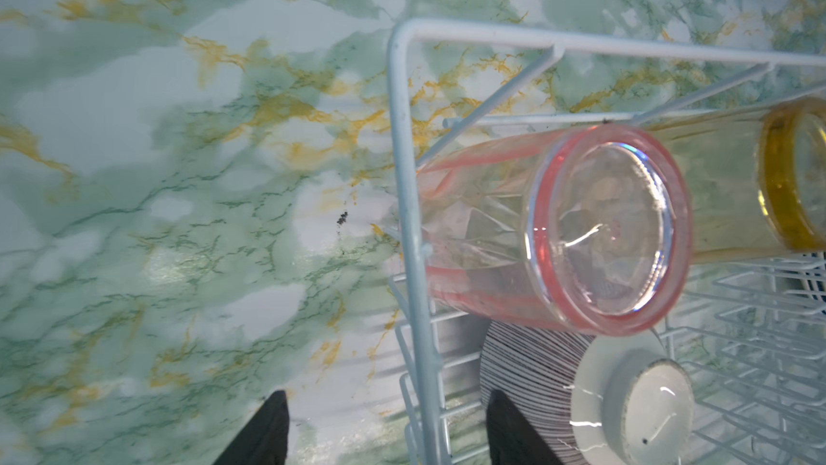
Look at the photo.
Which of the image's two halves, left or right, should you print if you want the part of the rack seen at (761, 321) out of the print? Left
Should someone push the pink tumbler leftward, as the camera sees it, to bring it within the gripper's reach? Yes
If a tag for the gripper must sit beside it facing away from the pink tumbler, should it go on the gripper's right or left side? Left
